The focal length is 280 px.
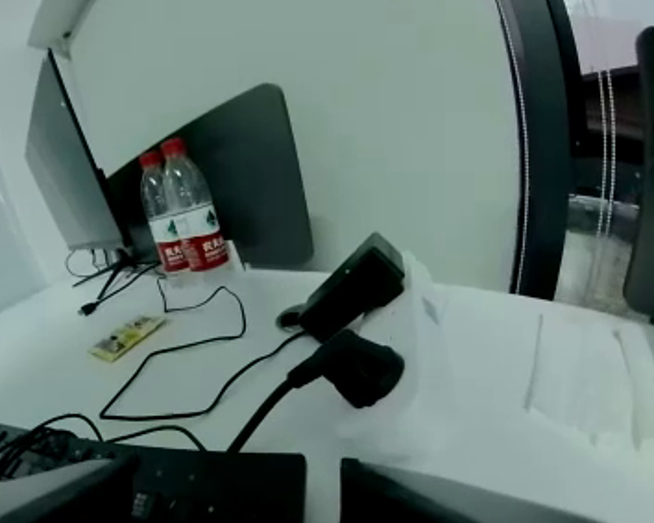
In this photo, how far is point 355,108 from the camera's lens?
47.8 centimetres

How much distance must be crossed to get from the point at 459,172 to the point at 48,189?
92.6cm

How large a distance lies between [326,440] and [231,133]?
369mm

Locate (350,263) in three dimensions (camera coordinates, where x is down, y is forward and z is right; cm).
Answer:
(0.1, 21.8, 1.7)

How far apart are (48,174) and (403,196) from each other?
78.0 centimetres

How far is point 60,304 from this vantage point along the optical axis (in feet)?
1.526

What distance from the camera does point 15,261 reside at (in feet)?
1.995

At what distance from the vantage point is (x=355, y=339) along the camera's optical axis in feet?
0.440

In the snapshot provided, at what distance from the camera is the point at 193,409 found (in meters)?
0.166

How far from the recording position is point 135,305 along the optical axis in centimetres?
37.3

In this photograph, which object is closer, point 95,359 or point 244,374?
point 244,374

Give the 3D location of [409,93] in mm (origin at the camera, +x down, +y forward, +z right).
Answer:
(-262, 438, 138)

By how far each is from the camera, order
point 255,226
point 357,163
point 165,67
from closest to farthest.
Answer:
point 255,226
point 357,163
point 165,67

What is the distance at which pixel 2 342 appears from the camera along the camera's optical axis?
0.302 m

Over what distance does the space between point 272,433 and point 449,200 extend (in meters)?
0.444

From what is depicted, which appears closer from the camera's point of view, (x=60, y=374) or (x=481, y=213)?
(x=60, y=374)

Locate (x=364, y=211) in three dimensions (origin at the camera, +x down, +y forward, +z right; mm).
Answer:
(-91, 538, 70)

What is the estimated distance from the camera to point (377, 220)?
0.532 m

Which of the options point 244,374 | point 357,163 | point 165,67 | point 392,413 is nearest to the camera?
point 392,413

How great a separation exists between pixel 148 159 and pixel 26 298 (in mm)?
847

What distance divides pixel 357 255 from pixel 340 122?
0.371 metres

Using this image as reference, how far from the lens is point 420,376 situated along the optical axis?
0.393ft

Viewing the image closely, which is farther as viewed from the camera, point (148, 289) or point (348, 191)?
point (348, 191)
